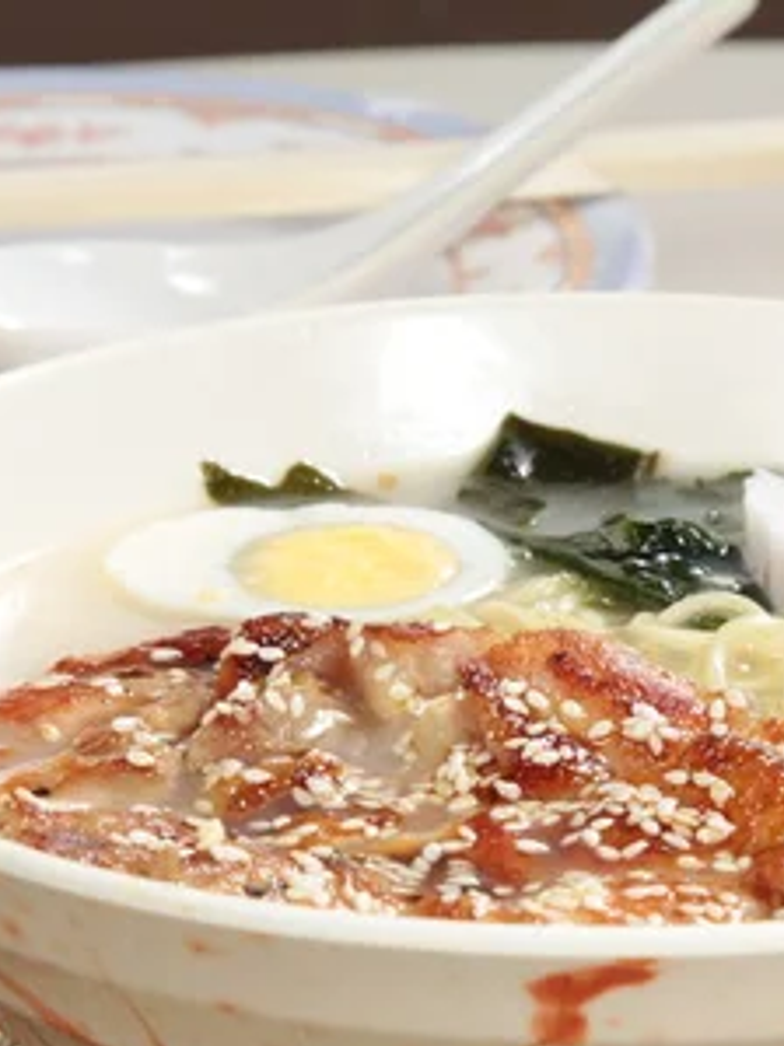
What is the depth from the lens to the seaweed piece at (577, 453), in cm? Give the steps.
Edge pixels: (490, 444), (656, 470)
True span across the line of sight ≈ 2.1 cm
Span in the image = √((656 - 490)² + (470 - 444)²) = 168 px
Focal length ≈ 4370 px
Depth = focal length · true span / span in the image = 4370 · 2.1 / 168 = 54.6 cm
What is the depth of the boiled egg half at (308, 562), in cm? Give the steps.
Edge pixels: (101, 560), (513, 560)
True span across the line of sight ≈ 5.0 cm
Span in the image = 513 - 101 = 412 px
Depth = focal length · true span / span in the image = 4370 · 5.0 / 412 = 53.0 cm
